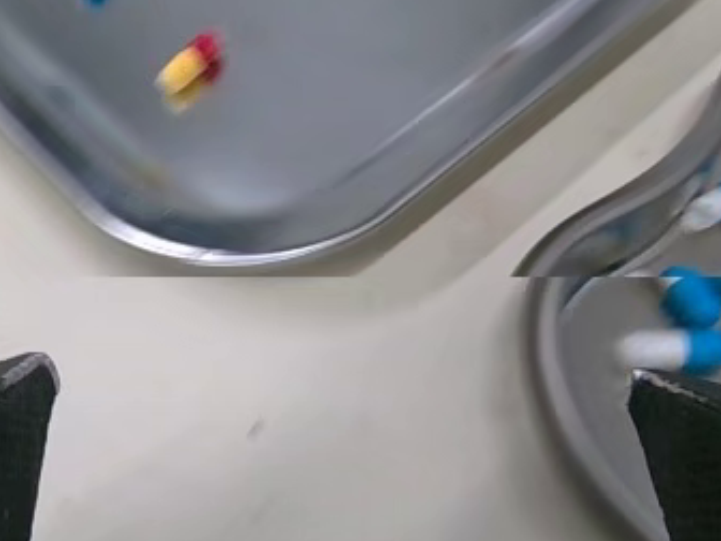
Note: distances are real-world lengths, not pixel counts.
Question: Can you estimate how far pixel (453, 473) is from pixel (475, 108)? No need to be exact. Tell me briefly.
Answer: About 3 inches apart.

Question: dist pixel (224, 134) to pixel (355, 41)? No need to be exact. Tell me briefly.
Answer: About 2 inches apart.

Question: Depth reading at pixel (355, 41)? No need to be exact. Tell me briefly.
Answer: Close to 9 inches.

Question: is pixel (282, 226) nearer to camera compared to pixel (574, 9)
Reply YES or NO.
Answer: YES

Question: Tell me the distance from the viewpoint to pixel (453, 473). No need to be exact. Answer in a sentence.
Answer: The camera is 7 inches from pixel (453, 473).

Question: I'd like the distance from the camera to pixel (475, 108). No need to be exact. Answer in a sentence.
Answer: That's 8 inches.

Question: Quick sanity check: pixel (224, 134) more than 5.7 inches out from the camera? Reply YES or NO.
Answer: YES

